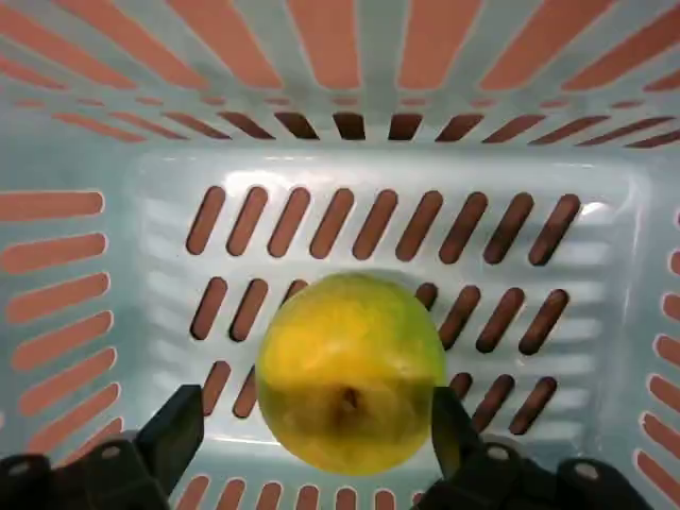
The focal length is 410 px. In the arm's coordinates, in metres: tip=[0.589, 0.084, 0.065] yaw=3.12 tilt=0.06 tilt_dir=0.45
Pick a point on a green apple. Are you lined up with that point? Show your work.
Green apple: pixel (351, 373)
Going straight down, the gripper lands at: (320, 394)
Offset right in the picture ≈ 0.012 m
Offset up in the picture ≈ 0.011 m
Picture right, in the arm's axes = (cos(yaw), sin(yaw)) = (cos(3.12), sin(3.12)) = (-1.000, 0.022)
Picture up, in the arm's axes = (-sin(yaw), cos(yaw)) = (-0.022, -1.000)
Move = offset right * picture right + offset up * picture up = 0.012 * (-1.000, 0.022) + 0.011 * (-0.022, -1.000) = (-0.012, -0.011) m
Goal = tip + move = (0.589, 0.084) + (-0.012, -0.011) = (0.577, 0.073) m
Distance to move = sqrt((-0.012)^2 + (-0.011)^2) = 0.016 m
Lined up (within 0.02 m)? 0.016 < 0.02, so yes
